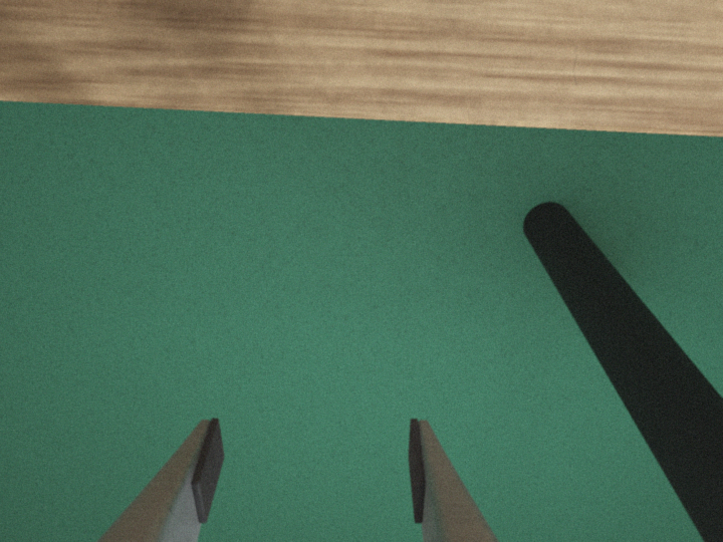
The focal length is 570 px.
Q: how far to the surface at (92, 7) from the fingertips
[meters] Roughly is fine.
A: 0.13
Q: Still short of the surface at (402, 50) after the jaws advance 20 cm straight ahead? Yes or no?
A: no
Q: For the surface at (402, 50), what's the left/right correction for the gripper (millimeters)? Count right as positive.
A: 23
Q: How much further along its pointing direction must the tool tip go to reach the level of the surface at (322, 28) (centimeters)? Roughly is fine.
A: 8
